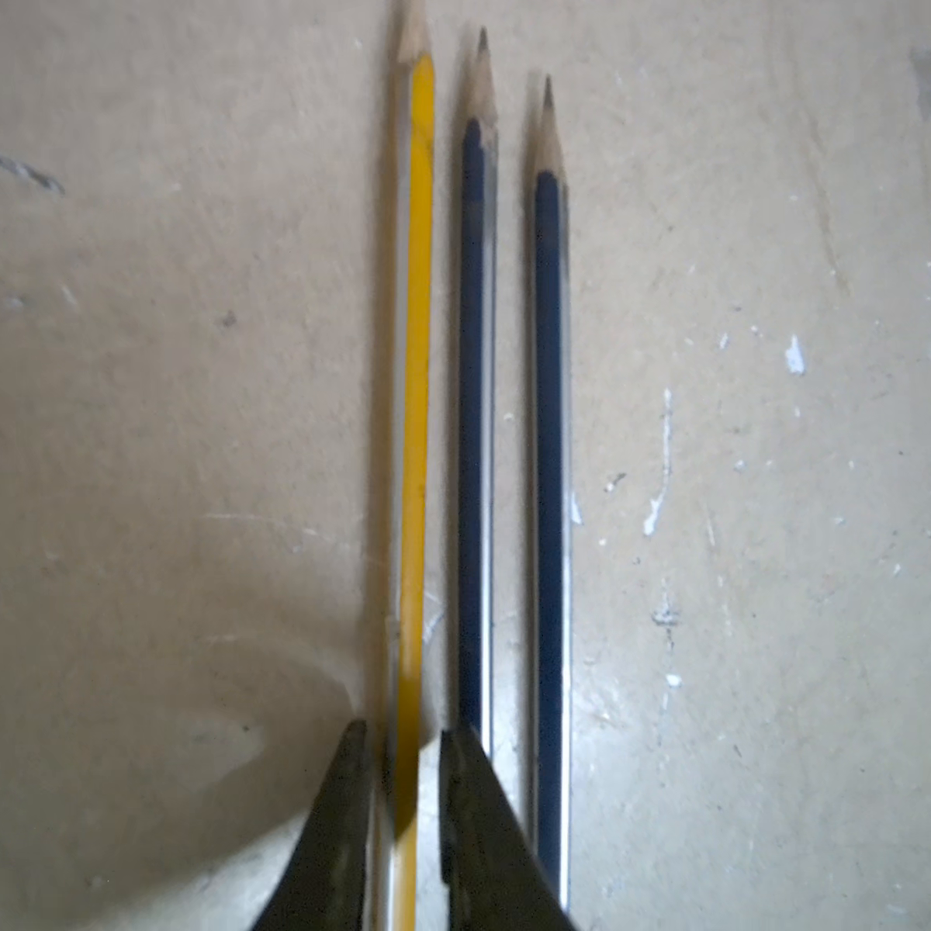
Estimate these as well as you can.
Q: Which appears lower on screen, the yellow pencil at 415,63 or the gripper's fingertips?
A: the gripper's fingertips
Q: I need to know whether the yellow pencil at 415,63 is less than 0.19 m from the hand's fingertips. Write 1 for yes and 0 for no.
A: 1
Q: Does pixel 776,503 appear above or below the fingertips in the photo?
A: above
